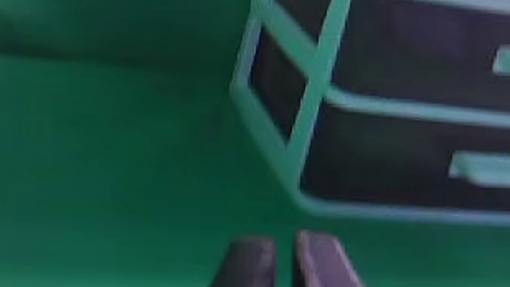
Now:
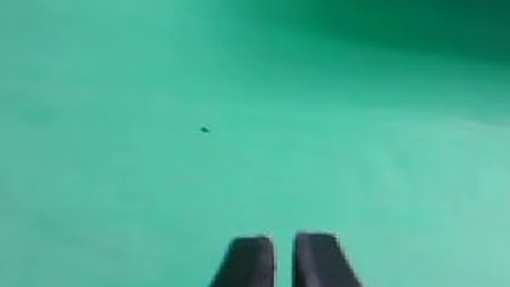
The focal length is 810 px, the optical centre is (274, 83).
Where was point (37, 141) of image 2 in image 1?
out of view
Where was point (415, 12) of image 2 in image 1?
[81, 229]
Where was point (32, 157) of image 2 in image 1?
out of view
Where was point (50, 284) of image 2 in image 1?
out of view
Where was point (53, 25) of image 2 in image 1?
out of view
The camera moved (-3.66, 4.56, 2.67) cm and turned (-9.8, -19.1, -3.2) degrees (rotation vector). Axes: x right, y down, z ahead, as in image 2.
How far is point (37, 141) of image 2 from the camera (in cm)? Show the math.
Same point in image 1: out of view, so can't triangulate
Estimated depth ≈ 37.8 cm
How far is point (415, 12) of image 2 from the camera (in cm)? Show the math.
Same point in image 1: (81, 229)
Lens distortion: small
Corrected for the turn = (81, 229) rotated by (9.8, 19.1, 3.2) degrees = (352, 83)
Parallax in y = 83 - 12 = 71 px
Pixels from centre = 83 - 83 = 0 px
Depth = (focal length * move down - pixels from centre * move ahead) / parallax = (810 * 4.56 - 0 * 2.67) / 71 = (3693.6 - 0) / 71 = 3693.6 / 71 = 52.0 cm
